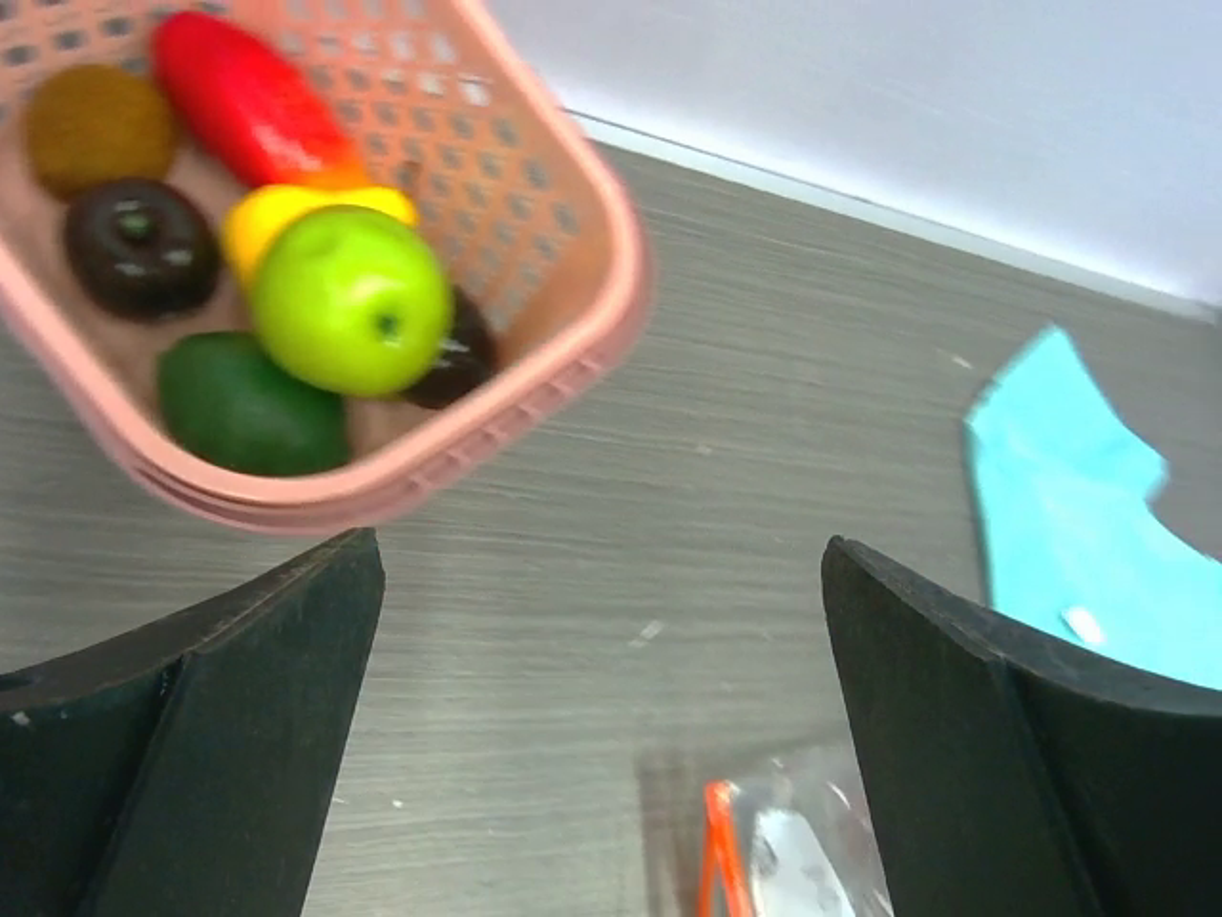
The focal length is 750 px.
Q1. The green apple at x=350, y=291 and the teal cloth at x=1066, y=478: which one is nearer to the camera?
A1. The green apple is nearer.

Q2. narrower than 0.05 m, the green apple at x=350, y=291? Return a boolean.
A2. False

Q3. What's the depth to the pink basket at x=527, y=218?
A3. Roughly 32.9 cm.

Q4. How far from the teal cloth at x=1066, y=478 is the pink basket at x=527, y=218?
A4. roughly 50.7 cm

